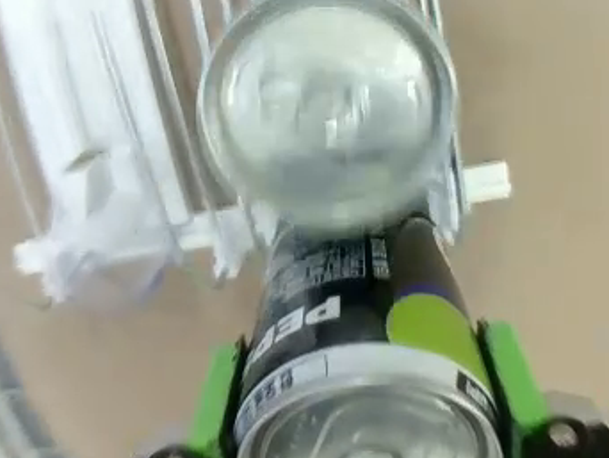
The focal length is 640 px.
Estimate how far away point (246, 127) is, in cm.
13.7
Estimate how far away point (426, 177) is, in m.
0.140
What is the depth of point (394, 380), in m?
0.107
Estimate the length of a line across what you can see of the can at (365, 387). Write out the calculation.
True size ~ 4.7 cm
Endpoints: (241, 401), (487, 374)
Apparent size = sqrt((487 - 241)**2 + (401 - 374)**2) = 247 px
